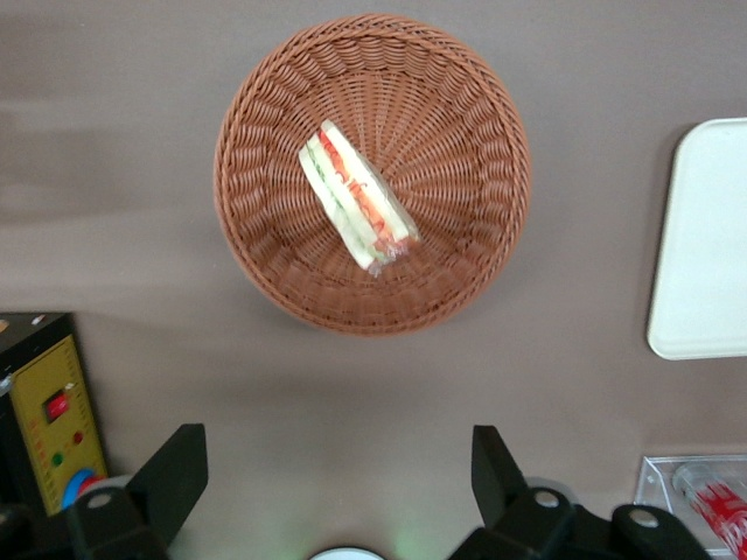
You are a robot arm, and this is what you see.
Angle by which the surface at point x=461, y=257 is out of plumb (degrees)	36
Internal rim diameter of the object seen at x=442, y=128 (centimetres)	27.4
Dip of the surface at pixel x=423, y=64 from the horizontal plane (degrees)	67
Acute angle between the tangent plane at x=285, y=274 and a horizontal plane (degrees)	58
